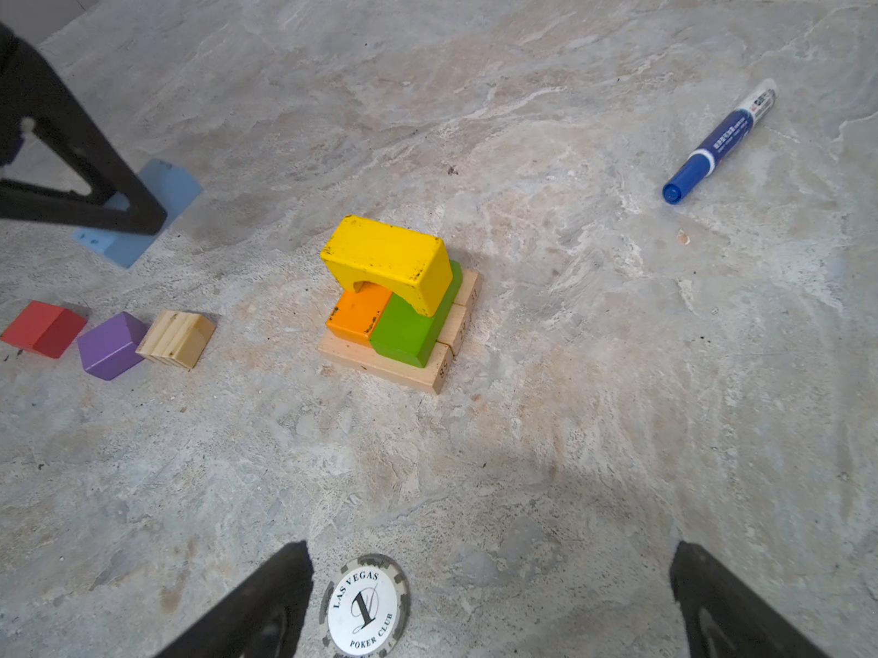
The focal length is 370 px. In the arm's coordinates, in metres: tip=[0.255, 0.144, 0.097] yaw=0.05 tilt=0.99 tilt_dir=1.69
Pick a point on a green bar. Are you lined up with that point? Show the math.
Green bar: pixel (407, 328)
Spot straight below the gripper: (503, 572)
Gap right in the image ≈ -0.047 m
Gap up in the image ≈ 0.107 m
Image right, in the arm's axes = (cos(yaw), sin(yaw)) = (cos(0.05), sin(0.05)) = (0.999, 0.050)
Image up, in the arm's axes = (-sin(yaw), cos(yaw)) = (-0.050, 0.999)
Move = gap right × image right + gap up × image up = -0.047 × (0.999, 0.050) + 0.107 × (-0.050, 0.999) = (-0.052, 0.105) m
Goal = tip + move = (0.255, 0.144) + (-0.052, 0.105) = (0.203, 0.249) m
Distance to move = √((-0.052)² + 0.105²) = 0.117 m
Lined up (within 0.02 m)? 0.117 ≥ 0.02, so no
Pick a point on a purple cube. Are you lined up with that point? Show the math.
Purple cube: pixel (108, 344)
Spot straight below the gripper: (503, 572)
Gap right in the image ≈ -0.240 m
Gap up in the image ≈ 0.119 m
Image right, in the arm's axes = (cos(yaw), sin(yaw)) = (cos(0.05), sin(0.05)) = (0.999, 0.050)
Image up, in the arm's axes = (-sin(yaw), cos(yaw)) = (-0.050, 0.999)
Move = gap right × image right + gap up × image up = -0.240 × (0.999, 0.050) + 0.119 × (-0.050, 0.999) = (-0.246, 0.107) m
Goal = tip + move = (0.255, 0.144) + (-0.246, 0.107) = (0.009, 0.251) m
Distance to move = √((-0.246)² + 0.107²) = 0.268 m
Lined up (within 0.02 m)? 0.268 ≥ 0.02, so no
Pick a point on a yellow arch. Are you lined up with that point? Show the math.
Yellow arch: pixel (388, 256)
Spot straight below the gripper: (503, 572)
Gap right in the image ≈ -0.050 m
Gap up in the image ≈ 0.127 m
Image right, in the arm's axes = (cos(yaw), sin(yaw)) = (cos(0.05), sin(0.05)) = (0.999, 0.050)
Image up, in the arm's axes = (-sin(yaw), cos(yaw)) = (-0.050, 0.999)
Move = gap right × image right + gap up × image up = -0.050 × (0.999, 0.050) + 0.127 × (-0.050, 0.999) = (-0.056, 0.124) m
Goal = tip + move = (0.255, 0.144) + (-0.056, 0.124) = (0.199, 0.268) m
Distance to move = √((-0.056)² + 0.124²) = 0.136 m
Lined up (within 0.02 m)? 0.136 ≥ 0.02, so no
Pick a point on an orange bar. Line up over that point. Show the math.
Orange bar: pixel (357, 310)
Spot straight below the gripper: (503, 572)
Gap right in the image ≈ -0.076 m
Gap up in the image ≈ 0.120 m
Image right, in the arm's axes = (cos(yaw), sin(yaw)) = (cos(0.05), sin(0.05)) = (0.999, 0.050)
Image up, in the arm's axes = (-sin(yaw), cos(yaw)) = (-0.050, 0.999)
Move = gap right × image right + gap up × image up = -0.076 × (0.999, 0.050) + 0.120 × (-0.050, 0.999) = (-0.082, 0.116) m
Goal = tip + move = (0.255, 0.144) + (-0.082, 0.116) = (0.173, 0.260) m
Distance to move = √((-0.082)² + 0.116²) = 0.142 m
Lined up before the move (within 0.02 m)? 0.142 ≥ 0.02, so no
